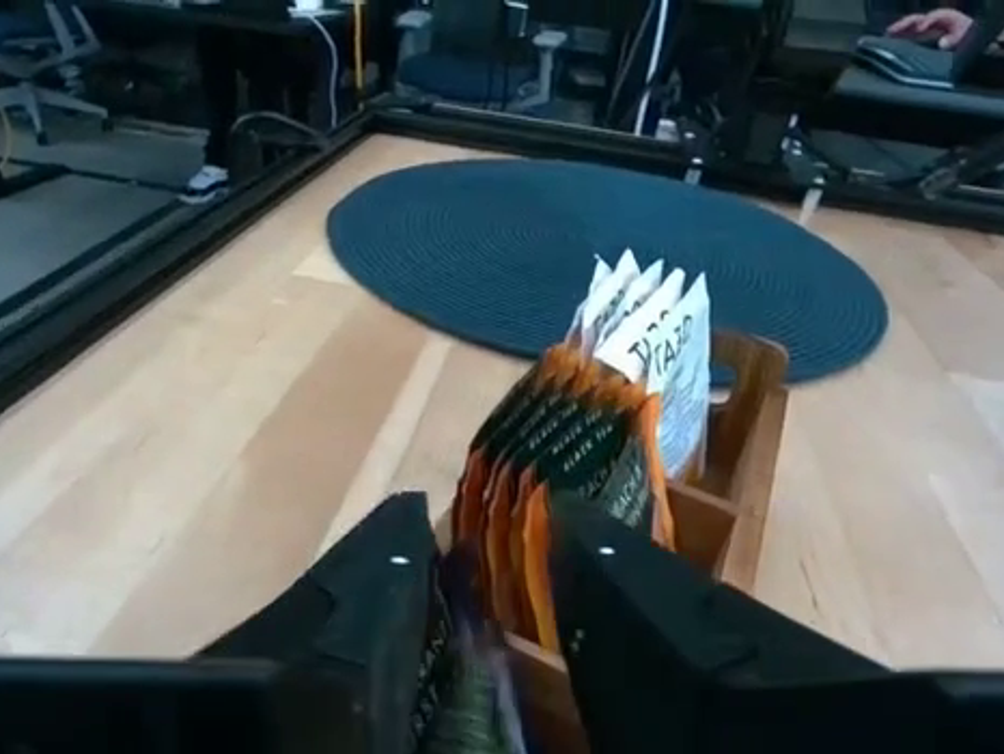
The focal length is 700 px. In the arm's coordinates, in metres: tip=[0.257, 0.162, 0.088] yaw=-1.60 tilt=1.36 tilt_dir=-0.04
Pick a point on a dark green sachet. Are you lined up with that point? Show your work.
Dark green sachet: pixel (468, 679)
Going straight down, the gripper lands at: (460, 682)
Gap right in the picture ≈ 0.001 m
Gap up in the picture ≈ 0.001 m
Picture right, in the arm's axes = (cos(yaw), sin(yaw)) = (cos(-1.60), sin(-1.60)) = (-0.029, -1.000)
Picture up, in the arm's axes = (-sin(yaw), cos(yaw)) = (1.000, -0.029)
Move = gap right × picture right + gap up × picture up = 0.001 × (-0.029, -1.000) + 0.001 × (1.000, -0.029) = (0.001, -0.001) m
New position = tip + move = (0.257, 0.162) + (0.001, -0.001) = (0.258, 0.161) m
Length of the move = √(0.001² + (-0.001)²) = 0.001 m
Lined up (within 0.02 m)? 0.001 < 0.02, so yes
